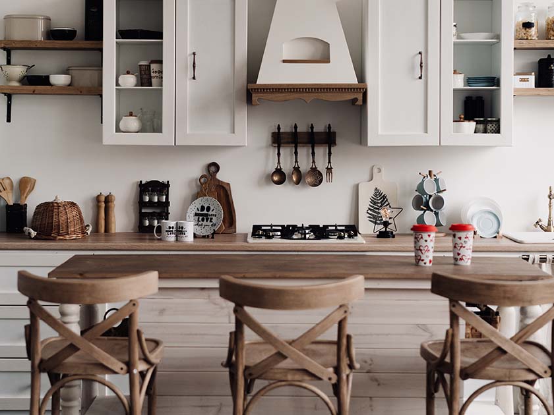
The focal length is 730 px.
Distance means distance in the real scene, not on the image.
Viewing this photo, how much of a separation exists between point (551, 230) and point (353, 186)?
1.14 m

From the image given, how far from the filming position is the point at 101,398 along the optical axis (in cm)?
297

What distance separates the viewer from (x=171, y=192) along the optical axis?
14.1 ft

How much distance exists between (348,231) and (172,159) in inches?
44.3

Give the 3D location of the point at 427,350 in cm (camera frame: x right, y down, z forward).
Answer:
(51, 48, 249)

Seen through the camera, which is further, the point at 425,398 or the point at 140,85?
the point at 140,85

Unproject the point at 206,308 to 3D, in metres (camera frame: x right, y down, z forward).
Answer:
(-0.26, 0.38, 2.73)

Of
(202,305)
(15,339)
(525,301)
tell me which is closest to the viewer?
(525,301)

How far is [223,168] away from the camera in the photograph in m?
4.31

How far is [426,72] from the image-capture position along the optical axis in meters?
3.95

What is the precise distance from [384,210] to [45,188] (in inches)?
78.0

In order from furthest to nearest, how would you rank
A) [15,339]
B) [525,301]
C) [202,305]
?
1. [15,339]
2. [202,305]
3. [525,301]

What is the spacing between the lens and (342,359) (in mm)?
2231

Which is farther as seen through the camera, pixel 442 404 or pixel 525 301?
pixel 442 404

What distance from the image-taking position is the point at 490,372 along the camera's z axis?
7.62 ft

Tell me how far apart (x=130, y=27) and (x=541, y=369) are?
2.90 metres

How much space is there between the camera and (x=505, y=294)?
221 cm

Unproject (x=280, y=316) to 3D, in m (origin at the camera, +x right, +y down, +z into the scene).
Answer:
(0.01, 0.42, 2.79)

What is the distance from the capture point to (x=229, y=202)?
4272mm

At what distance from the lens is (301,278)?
2577 mm

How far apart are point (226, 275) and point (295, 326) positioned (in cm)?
42

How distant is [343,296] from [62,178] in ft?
8.43

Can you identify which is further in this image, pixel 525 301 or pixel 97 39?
pixel 97 39
